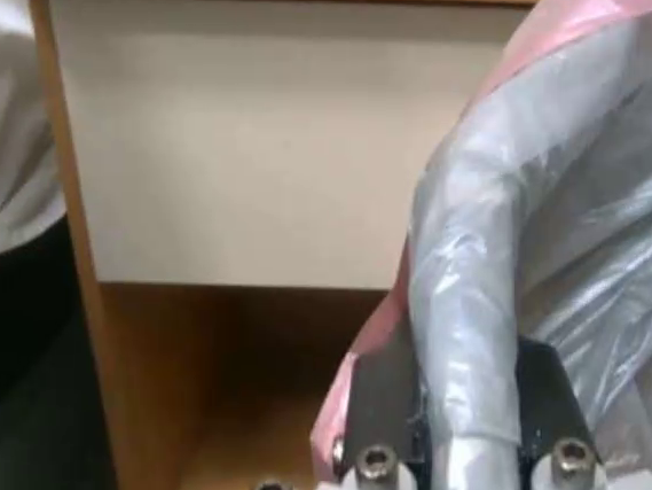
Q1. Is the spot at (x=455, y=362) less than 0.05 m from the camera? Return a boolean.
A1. false

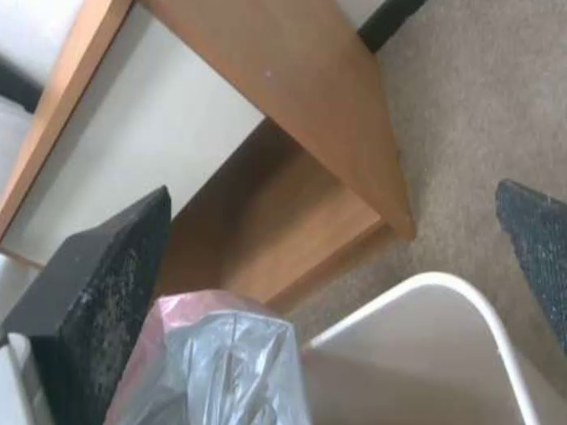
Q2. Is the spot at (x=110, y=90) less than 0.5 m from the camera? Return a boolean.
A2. true

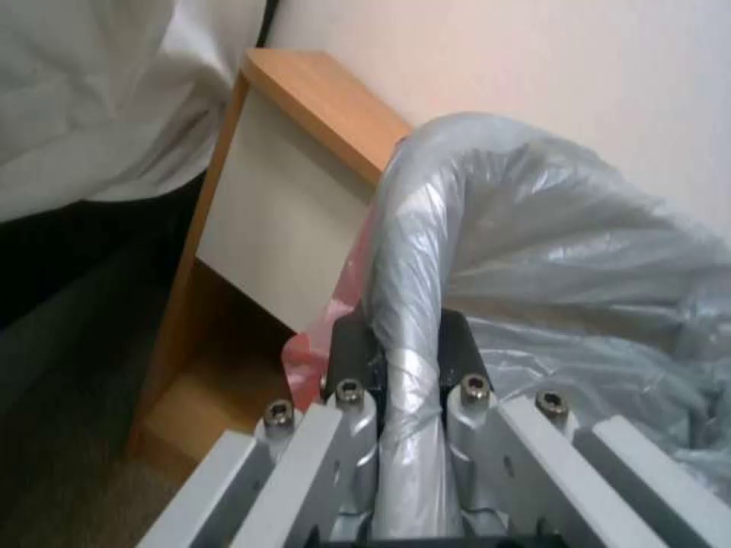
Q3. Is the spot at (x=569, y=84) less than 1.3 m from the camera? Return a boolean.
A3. true

